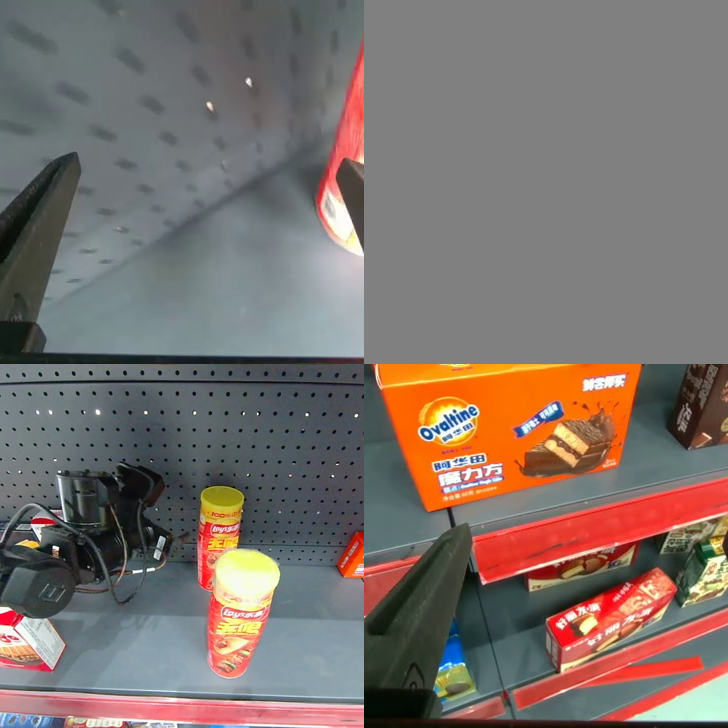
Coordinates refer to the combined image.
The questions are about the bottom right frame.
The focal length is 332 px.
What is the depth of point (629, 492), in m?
0.28
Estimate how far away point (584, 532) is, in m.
0.28
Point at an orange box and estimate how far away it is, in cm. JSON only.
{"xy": [508, 429], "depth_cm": 23.2}
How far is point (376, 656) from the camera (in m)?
0.07
